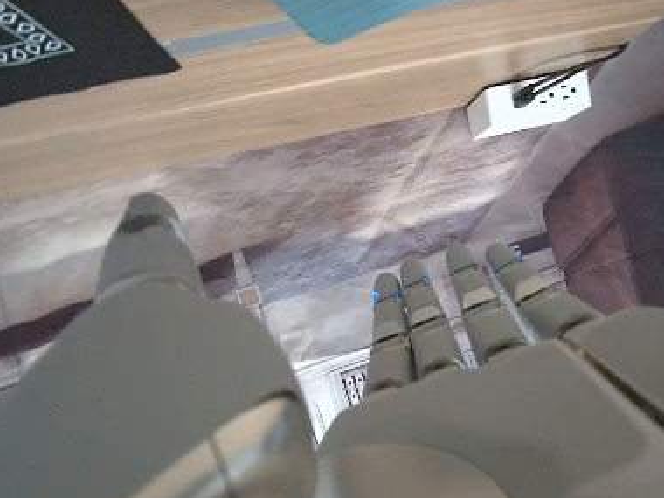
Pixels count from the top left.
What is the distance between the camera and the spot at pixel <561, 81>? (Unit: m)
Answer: about 0.424 metres
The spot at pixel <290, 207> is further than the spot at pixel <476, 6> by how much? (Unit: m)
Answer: about 0.237 metres
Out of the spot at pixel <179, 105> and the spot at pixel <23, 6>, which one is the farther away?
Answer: the spot at pixel <179, 105>
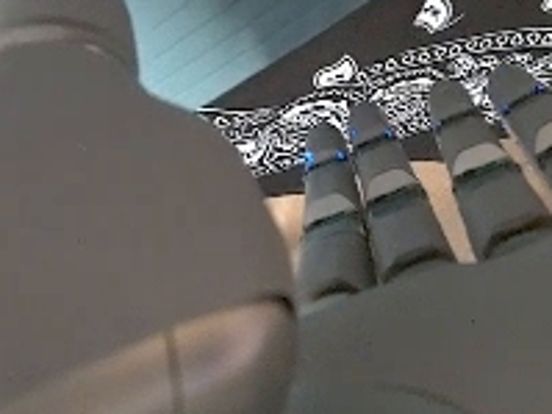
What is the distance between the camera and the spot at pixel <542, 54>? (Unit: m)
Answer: about 0.357 metres
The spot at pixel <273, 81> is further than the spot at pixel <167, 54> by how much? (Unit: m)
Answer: about 0.124 metres
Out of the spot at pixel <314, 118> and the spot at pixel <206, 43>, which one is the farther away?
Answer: the spot at pixel <314, 118>
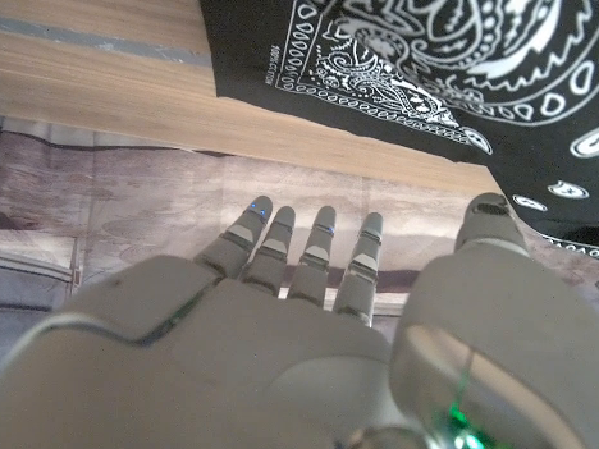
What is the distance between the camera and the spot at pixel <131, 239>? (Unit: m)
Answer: about 0.500 metres
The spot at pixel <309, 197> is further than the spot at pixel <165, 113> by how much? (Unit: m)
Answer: about 0.128 metres
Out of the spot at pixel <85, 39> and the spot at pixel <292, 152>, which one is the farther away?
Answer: the spot at pixel <292, 152>
